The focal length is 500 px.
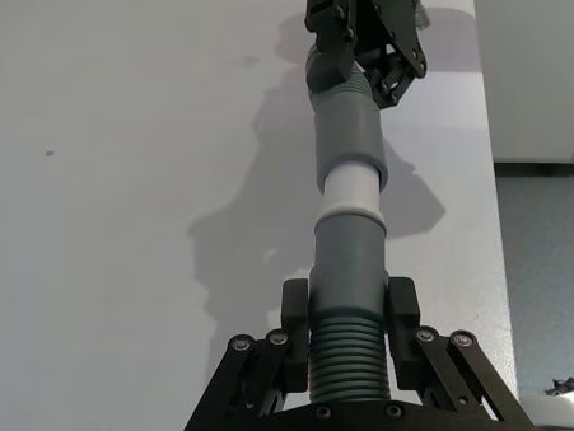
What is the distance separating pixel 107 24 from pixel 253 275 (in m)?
0.305

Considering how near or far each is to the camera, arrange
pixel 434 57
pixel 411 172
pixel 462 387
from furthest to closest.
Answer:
pixel 434 57 → pixel 411 172 → pixel 462 387

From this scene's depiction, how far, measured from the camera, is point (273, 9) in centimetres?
46.7

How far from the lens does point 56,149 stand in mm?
358

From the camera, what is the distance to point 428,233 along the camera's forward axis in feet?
0.954

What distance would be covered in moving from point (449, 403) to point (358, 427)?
32 mm

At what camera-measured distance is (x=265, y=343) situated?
150 mm

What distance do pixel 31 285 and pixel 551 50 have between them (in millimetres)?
1031

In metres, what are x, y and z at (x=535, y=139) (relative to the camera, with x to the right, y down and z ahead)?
(0.585, -0.181, 1.141)

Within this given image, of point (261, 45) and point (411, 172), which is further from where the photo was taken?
point (261, 45)

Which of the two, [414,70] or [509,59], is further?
[509,59]

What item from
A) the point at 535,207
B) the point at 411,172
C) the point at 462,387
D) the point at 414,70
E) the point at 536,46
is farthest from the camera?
the point at 535,207

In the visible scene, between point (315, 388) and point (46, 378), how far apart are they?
0.524 feet

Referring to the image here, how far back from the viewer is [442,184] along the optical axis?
315mm

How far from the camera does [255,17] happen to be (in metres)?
0.459

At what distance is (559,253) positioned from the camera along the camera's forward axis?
1054 mm

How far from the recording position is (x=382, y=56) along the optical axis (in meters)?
0.274

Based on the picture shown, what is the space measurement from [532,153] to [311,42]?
0.944 metres

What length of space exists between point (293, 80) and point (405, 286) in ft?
0.864

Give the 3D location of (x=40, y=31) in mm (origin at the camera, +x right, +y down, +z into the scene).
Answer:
(-214, -160, 461)

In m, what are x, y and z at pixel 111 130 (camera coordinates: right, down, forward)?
(-0.124, -0.060, 0.369)

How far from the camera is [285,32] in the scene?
1.447 ft

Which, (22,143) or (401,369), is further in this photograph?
(22,143)
